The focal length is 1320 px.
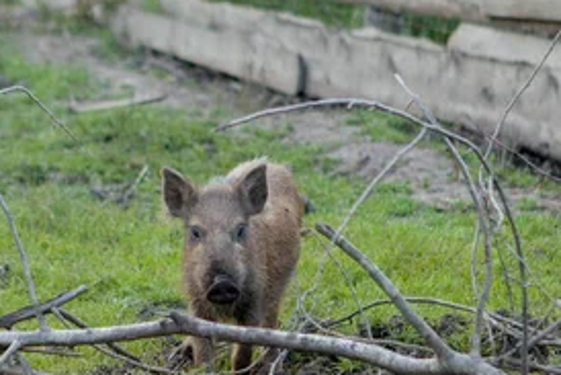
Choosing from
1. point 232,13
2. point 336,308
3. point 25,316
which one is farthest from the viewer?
point 232,13

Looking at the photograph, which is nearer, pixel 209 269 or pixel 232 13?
pixel 209 269

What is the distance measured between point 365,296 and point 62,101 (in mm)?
4545

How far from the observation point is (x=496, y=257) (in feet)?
20.8

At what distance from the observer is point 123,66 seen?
11152mm

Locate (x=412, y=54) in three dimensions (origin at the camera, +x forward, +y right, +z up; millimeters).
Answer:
(8997, 886, 892)

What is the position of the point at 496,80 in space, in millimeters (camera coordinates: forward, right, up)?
(8273, 1332, 654)

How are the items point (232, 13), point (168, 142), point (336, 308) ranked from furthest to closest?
point (232, 13) > point (168, 142) > point (336, 308)

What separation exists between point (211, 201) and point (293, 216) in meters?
0.79

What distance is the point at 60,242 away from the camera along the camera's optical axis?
6.98 meters

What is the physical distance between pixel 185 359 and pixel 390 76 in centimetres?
414

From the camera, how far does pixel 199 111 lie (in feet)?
31.7

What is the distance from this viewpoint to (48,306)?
466cm

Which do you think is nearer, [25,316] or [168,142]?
[25,316]

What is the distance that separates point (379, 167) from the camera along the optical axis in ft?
26.8

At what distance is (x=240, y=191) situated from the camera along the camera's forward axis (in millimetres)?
5381

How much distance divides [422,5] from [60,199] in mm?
3012

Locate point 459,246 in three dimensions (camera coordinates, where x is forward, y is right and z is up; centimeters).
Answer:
(669, 90, -30)

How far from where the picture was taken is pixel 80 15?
12.4m

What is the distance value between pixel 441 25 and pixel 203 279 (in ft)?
16.1

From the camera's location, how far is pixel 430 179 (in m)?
8.00

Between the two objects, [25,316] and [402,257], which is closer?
[25,316]

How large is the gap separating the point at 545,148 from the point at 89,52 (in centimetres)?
500
